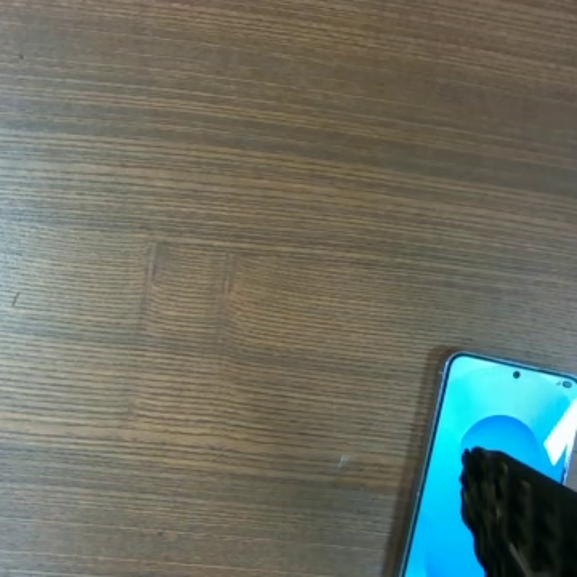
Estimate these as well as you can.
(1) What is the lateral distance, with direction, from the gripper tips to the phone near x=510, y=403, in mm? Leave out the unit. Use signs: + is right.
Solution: 135
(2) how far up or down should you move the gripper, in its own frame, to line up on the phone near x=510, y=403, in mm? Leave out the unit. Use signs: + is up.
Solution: -86
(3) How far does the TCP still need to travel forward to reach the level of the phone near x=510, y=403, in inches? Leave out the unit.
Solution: 5.1
